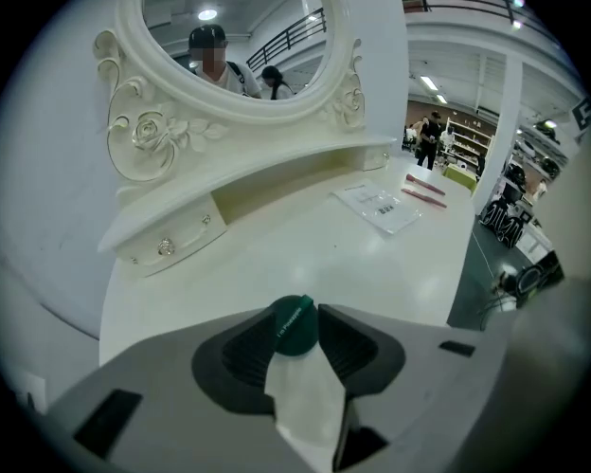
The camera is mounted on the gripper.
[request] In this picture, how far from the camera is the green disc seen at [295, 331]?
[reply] 110 mm
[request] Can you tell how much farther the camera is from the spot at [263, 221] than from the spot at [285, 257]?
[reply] 59 mm
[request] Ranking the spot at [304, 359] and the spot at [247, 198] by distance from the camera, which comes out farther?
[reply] the spot at [247, 198]
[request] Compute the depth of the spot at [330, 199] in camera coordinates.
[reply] 269 mm
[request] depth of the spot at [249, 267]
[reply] 173 mm
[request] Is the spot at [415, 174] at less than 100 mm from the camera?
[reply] no
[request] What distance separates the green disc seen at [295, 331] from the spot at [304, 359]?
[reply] 27 mm
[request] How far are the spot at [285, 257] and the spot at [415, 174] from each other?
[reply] 476 mm
